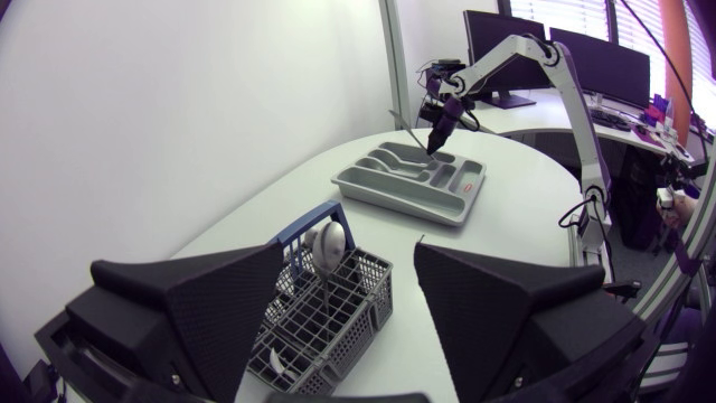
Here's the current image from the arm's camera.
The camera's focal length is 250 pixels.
Judge whether the spoon bowl @ 327,240 lies more than 20 inches away from the camera. Answer yes or no. No
How far does pixel 379,134 lie from the point of view of this shot? 42.2 inches
How far does pixel 538,83 lie from the point of view of this shot? 44.8 inches
Which one is less deep in the scene, pixel 402,52 or the cutlery basket @ 326,319? The cutlery basket @ 326,319
please estimate depth for pixel 358,19 42.1 inches
Along the viewing direction, how far away is pixel 339,293? 11.9 inches
If I'm looking through this camera, how far away is pixel 263,359? 8.6 inches
